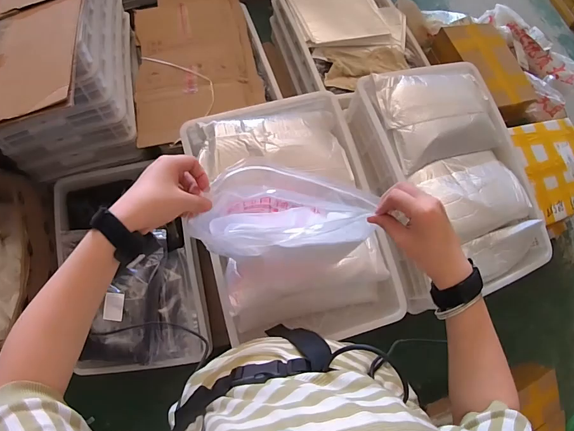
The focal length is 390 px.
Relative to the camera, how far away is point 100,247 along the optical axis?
33.2cm

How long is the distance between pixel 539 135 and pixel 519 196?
0.32m

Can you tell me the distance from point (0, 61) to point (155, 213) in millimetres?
633

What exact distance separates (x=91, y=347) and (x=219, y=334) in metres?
0.39

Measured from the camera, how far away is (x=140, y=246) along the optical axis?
37.7 cm

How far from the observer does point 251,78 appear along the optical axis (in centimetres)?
121.4

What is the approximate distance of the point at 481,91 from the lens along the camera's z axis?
3.151 ft

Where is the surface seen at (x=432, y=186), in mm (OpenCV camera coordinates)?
(344, -66, 869)

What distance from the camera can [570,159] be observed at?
1013 mm

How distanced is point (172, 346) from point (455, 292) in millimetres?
771

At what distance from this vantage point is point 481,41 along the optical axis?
114.8 cm

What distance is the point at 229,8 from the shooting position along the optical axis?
1.31 meters

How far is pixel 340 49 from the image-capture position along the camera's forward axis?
1170mm

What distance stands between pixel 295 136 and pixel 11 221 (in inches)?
38.72

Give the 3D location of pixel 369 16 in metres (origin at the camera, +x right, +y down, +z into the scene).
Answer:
(0.309, -0.691, 1.225)

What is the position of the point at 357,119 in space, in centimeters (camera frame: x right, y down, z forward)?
(19.5, -25.5, 101.9)

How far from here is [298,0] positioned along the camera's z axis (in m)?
1.24

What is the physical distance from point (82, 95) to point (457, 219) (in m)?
0.92
